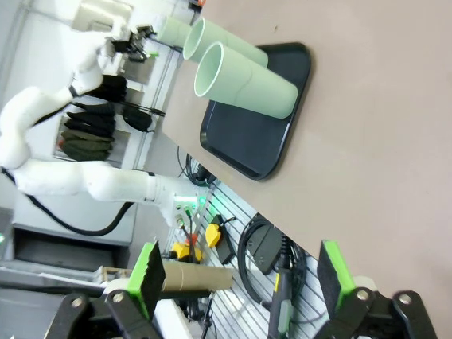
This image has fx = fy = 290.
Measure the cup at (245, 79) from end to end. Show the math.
True size ≈ 17.0 cm
Edges: (198, 66), (297, 93)
Apparent size = √((297 - 198)² + (93 - 66)²) = 103 px
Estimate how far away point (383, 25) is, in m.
0.336
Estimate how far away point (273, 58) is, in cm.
55.3
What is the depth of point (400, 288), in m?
0.260
